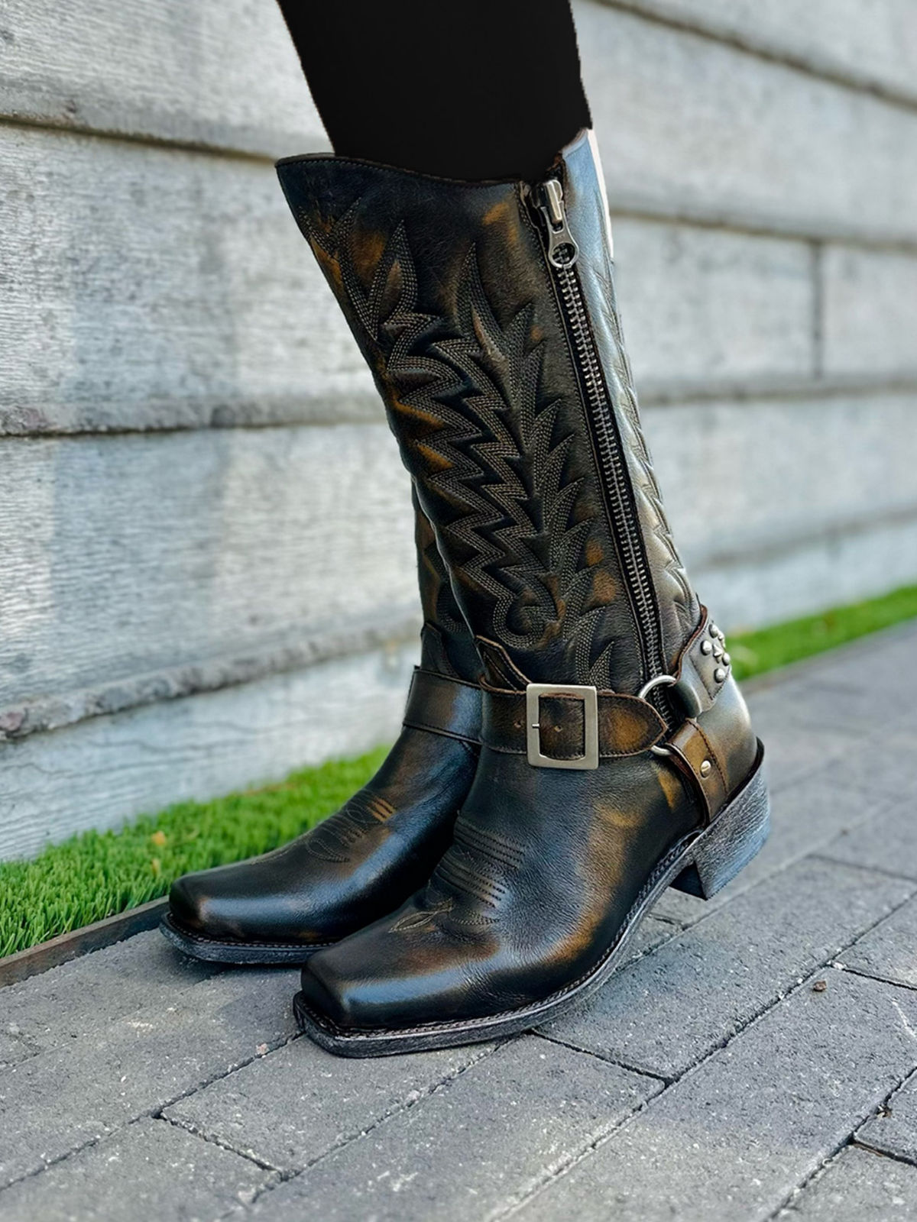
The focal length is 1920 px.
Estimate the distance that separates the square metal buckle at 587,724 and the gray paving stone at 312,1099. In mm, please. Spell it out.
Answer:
two hundred eleven millimetres
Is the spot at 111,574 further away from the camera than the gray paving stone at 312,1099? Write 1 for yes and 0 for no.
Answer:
1
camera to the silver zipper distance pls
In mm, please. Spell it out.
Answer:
eight hundred seventy-nine millimetres
